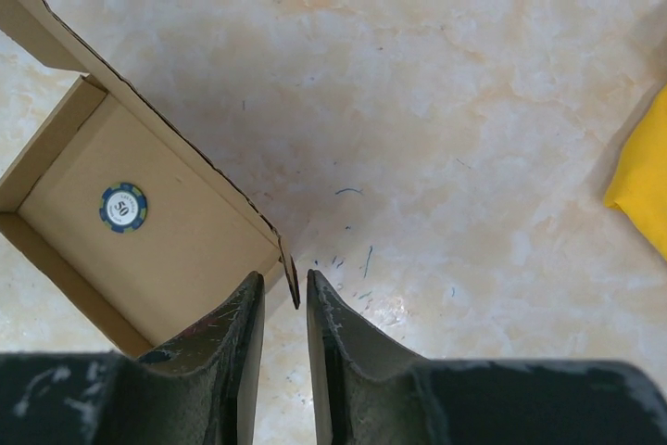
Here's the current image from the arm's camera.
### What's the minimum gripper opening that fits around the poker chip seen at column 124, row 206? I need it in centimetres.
~3.9 cm

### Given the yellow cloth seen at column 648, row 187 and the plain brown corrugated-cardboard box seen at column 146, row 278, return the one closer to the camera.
the yellow cloth

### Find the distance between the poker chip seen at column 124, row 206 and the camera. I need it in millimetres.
~318 mm

